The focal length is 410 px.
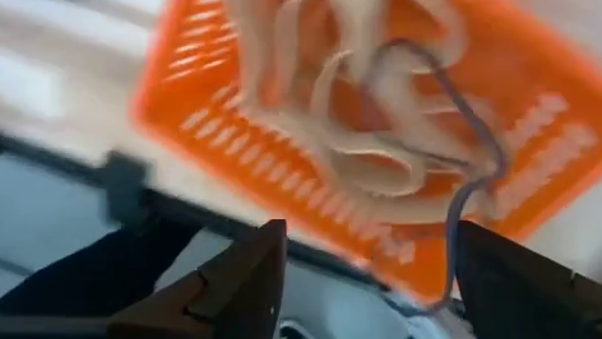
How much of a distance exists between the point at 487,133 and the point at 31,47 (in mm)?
241

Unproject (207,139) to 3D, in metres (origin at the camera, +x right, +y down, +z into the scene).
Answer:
(-0.039, -0.013, 0.180)

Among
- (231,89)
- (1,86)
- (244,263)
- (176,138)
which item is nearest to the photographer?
(244,263)

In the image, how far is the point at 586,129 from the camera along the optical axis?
0.462 feet

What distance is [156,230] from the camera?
28.8cm

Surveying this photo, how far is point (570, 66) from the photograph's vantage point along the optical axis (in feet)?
0.384

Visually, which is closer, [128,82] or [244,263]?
[244,263]

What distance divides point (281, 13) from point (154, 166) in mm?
143

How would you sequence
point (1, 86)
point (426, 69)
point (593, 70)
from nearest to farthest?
point (593, 70) < point (426, 69) < point (1, 86)

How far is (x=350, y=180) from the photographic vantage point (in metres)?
0.180

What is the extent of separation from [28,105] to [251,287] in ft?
0.799

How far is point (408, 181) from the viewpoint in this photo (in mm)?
174

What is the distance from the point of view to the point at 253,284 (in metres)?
0.077

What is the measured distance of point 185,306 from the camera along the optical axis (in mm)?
63

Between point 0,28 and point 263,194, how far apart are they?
0.179 meters

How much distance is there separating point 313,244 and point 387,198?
8.9 cm

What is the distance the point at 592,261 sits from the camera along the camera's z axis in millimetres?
216

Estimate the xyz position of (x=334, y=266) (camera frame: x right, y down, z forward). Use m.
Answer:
(0.022, 0.062, 0.262)

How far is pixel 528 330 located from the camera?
0.069m

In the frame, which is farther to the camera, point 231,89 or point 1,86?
point 1,86

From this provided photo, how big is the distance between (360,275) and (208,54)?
16.1cm

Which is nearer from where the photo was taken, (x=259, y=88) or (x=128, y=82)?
(x=259, y=88)

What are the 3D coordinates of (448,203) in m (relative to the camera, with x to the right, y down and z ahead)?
(0.064, 0.015, 0.177)
